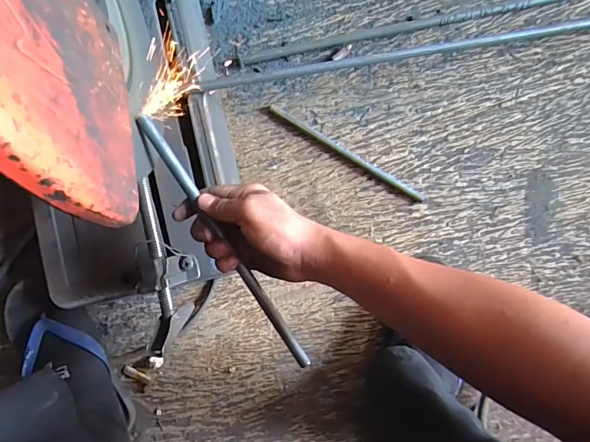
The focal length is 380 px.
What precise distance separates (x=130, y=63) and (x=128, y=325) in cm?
36.2

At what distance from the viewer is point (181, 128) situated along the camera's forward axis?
1.588 feet

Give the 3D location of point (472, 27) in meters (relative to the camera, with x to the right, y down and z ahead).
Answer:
(0.250, -0.273, 0.538)

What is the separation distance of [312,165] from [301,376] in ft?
0.977

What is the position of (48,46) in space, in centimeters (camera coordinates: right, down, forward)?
(-12.3, -8.7, 19.2)

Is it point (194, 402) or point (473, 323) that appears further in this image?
point (194, 402)

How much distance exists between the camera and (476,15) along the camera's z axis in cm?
53.2

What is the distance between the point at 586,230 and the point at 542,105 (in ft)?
0.600

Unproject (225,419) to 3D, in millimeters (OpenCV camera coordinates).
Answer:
(-98, 280, 539)

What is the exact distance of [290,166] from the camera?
1.790 feet

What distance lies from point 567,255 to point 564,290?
0.049 metres

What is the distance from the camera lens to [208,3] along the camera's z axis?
55.6 centimetres

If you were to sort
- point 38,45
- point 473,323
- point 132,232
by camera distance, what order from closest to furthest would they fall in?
1. point 38,45
2. point 473,323
3. point 132,232

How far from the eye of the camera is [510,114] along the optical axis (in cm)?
53.4

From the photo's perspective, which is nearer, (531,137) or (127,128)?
(127,128)

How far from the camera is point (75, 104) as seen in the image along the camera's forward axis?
0.205 meters

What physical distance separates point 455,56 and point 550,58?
130 mm

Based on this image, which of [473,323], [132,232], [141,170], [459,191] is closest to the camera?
[473,323]

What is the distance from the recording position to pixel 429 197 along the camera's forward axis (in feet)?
1.761

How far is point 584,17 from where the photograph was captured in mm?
528

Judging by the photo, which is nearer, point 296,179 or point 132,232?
point 132,232

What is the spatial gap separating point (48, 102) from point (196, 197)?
16.1cm

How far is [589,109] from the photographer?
53.0 cm
